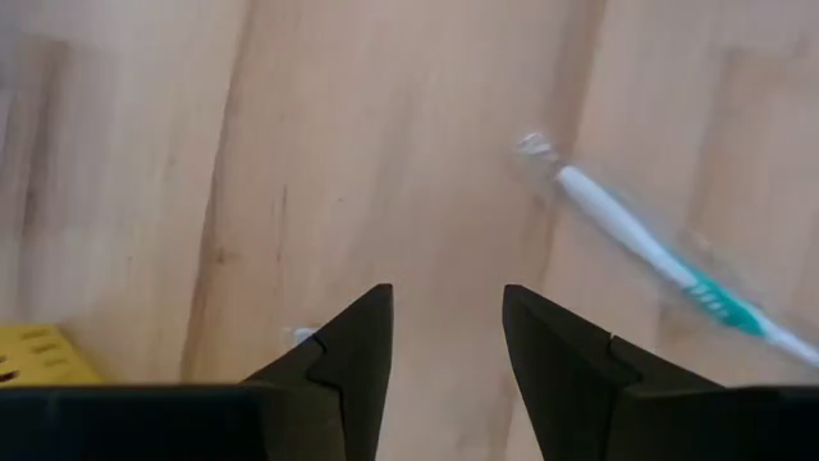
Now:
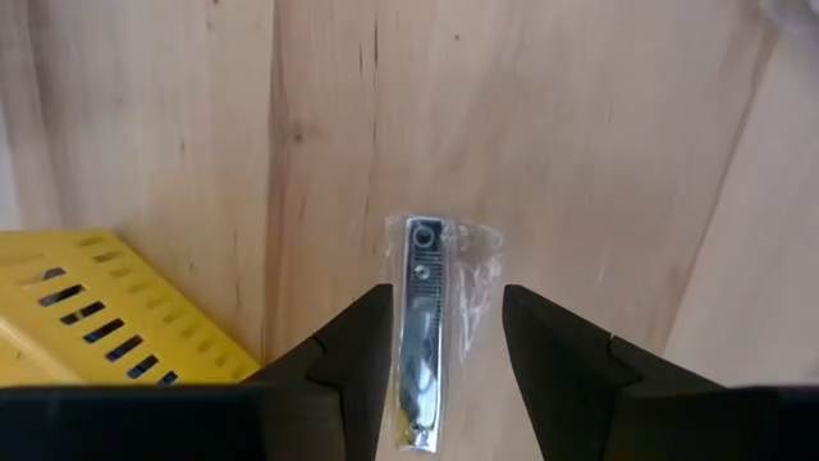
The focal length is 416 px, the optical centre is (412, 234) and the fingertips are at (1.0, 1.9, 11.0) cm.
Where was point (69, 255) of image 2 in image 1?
[14, 345]
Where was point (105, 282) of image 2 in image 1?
[37, 369]
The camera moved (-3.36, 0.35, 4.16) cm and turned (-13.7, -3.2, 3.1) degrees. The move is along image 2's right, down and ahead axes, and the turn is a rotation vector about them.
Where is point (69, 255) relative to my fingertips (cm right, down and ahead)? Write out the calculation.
In image 1: (14, 345)
Lens distortion: small
Without the rotation = (14, 345) rotated by (13.7, 3.2, -3.1) degrees = (73, 259)
Parallax in x = 73 - 69 = 4 px, too small to triangulate
Depth by eye ≈ 12.1 cm
Right of the camera = (x - centre x) × depth / focal length = (69 - 412) × 12.1 / 416 = -10.0 cm
Down from the camera = (y - centre y) × depth / focal length = (255 - 234) × 12.1 / 416 = 0.6 cm
From the fingertips = (right, down, depth) - fingertips = (-10.0, 0.6, 12.1) - (1.0, 1.9, 11.0) = (-11.0, -1.3, 1.1) cm
Between the fingers? no
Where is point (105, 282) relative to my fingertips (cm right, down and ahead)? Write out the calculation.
In image 1: (37, 369)
Lens distortion: small
Without the rotation = (37, 369) rotated by (13.7, 3.2, -3.1) degrees = (99, 279)
Parallax in x = 99 - 105 = -6 px, too small to triangulate
Depth by eye ≈ 12.4 cm
Right of the camera ≈ -9.3 cm
Down from the camera ≈ 1.4 cm
From the fingertips = (right, down, depth) - fingertips = (-9.3, 1.4, 12.4) - (1.0, 1.9, 11.0) = (-10.3, -0.5, 1.4) cm
Between the fingers? no
